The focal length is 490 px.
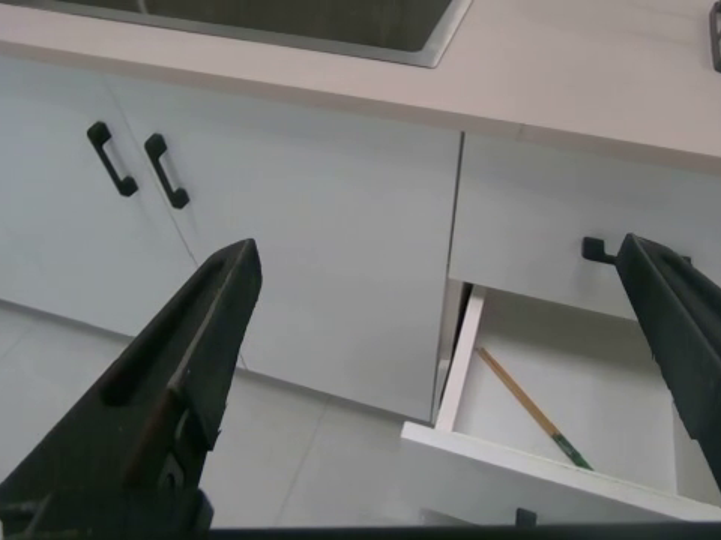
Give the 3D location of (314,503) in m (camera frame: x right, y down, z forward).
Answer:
(-0.078, 0.401, 0.843)

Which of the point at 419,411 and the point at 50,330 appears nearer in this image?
the point at 419,411

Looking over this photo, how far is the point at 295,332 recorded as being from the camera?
0.77 metres

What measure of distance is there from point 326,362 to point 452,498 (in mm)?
341

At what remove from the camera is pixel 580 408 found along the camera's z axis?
24.66 inches

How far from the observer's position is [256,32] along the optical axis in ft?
1.65

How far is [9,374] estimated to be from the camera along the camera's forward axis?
99.4cm

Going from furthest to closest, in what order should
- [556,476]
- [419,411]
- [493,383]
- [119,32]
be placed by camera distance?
[419,411] > [493,383] > [119,32] > [556,476]

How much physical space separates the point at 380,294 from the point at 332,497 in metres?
0.43

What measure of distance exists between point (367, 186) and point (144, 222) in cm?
35.0

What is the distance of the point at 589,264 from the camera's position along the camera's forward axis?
474 mm

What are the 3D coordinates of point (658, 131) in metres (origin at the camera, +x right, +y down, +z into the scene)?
(0.235, -0.110, 0.367)

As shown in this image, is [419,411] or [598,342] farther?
[419,411]

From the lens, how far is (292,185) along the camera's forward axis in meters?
0.53

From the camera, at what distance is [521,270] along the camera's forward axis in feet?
1.68

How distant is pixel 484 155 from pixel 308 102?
0.531 ft

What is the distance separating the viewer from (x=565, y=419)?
2.030ft
